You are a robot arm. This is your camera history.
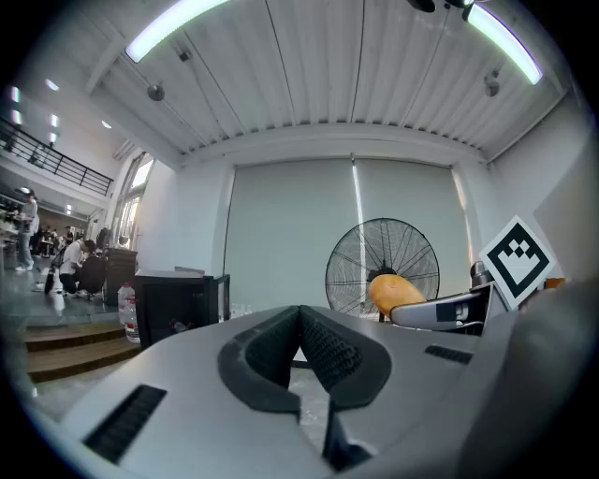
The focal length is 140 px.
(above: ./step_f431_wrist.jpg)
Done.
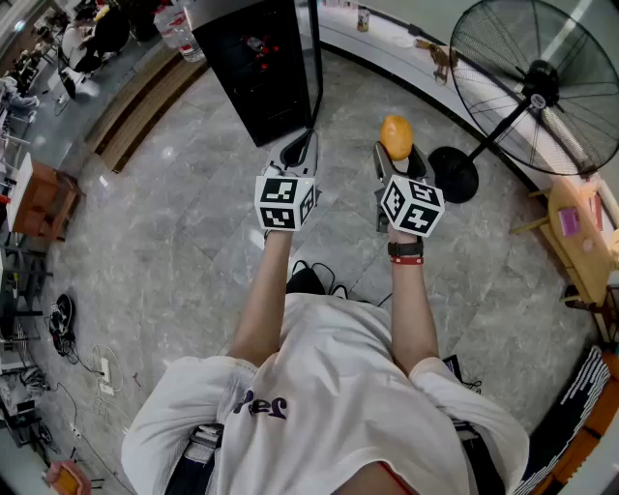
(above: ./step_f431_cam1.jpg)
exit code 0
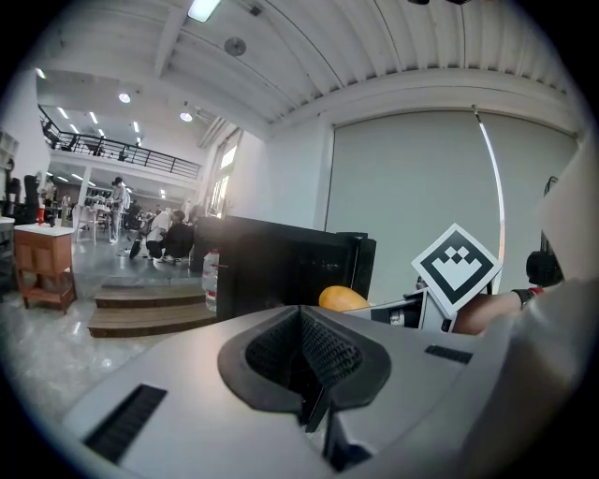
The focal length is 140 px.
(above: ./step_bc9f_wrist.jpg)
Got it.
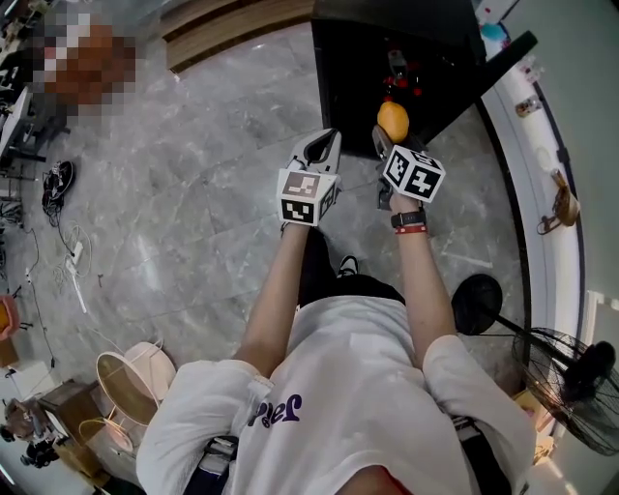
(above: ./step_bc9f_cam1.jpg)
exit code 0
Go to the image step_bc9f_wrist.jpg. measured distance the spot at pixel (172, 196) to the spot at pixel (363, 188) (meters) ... 6.59
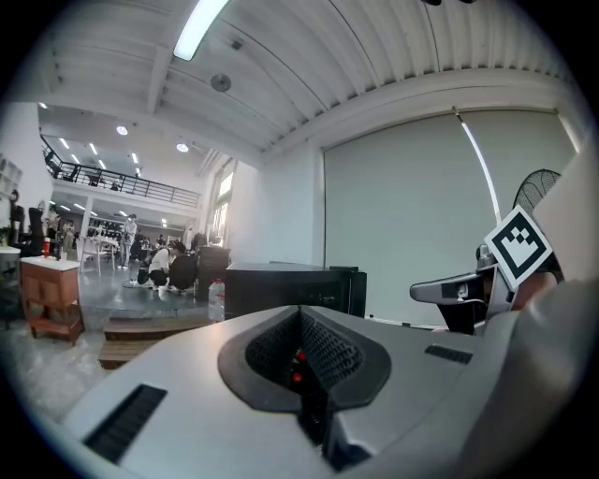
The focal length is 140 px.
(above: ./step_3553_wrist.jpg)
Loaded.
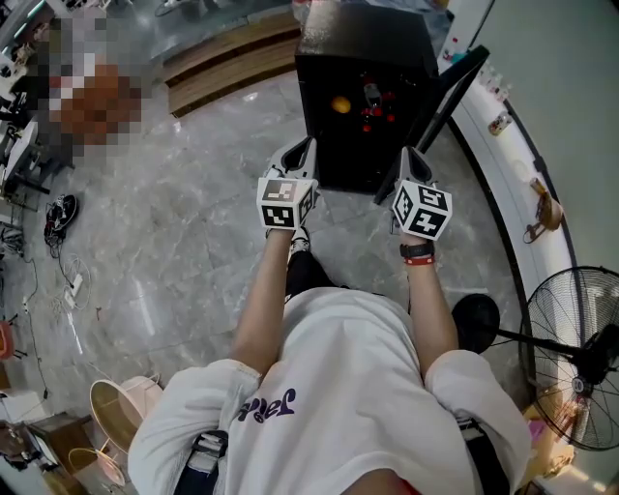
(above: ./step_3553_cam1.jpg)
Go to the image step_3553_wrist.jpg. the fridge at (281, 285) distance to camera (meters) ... 0.41
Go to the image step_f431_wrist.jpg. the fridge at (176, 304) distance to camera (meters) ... 0.71
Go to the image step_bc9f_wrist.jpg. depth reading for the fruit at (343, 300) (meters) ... 0.20
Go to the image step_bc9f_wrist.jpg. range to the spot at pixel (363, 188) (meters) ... 1.49
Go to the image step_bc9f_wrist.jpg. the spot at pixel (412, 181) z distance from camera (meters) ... 1.17
